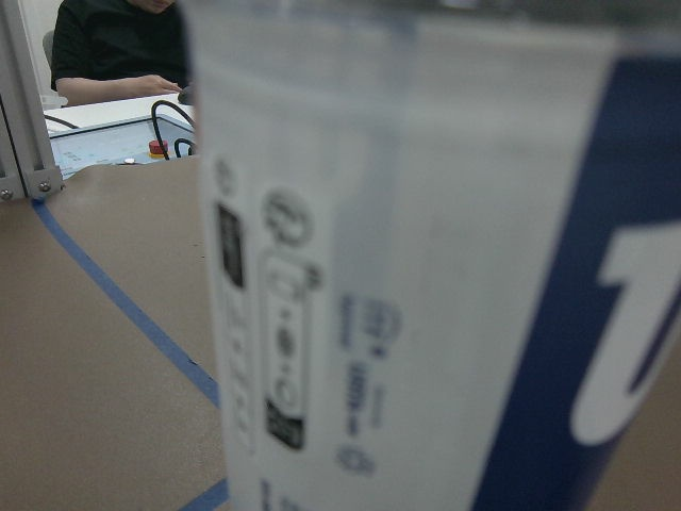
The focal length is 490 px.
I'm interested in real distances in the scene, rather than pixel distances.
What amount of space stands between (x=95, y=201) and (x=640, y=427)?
0.47 m

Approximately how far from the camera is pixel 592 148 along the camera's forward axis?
7.9 cm

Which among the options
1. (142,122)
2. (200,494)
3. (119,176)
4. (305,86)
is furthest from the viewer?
(142,122)

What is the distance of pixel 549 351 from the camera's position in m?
0.09

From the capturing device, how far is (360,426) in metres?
0.10

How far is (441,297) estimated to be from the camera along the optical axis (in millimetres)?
82

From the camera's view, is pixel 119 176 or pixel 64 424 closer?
pixel 64 424

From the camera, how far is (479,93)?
0.08m

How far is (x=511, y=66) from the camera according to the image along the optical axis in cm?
8.0

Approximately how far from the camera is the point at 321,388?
0.303ft

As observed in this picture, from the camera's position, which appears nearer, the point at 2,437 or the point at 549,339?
the point at 549,339

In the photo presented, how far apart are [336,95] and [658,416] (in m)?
0.28

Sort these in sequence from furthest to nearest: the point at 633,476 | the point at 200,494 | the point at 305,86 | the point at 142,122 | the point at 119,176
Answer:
the point at 142,122 → the point at 119,176 → the point at 633,476 → the point at 200,494 → the point at 305,86

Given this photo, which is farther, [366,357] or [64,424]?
[64,424]

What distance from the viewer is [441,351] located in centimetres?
8.4

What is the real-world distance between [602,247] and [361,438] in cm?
7.5

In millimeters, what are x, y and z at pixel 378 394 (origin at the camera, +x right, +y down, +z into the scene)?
(7, 25, 89)

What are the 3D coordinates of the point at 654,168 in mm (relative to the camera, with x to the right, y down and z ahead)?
(51, -14, 80)

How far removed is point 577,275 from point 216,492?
202 mm

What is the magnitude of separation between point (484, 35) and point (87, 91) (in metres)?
1.46

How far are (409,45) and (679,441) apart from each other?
0.29 meters

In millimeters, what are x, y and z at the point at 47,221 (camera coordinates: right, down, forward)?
(-256, -31, 431)

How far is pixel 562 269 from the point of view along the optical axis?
0.270 feet
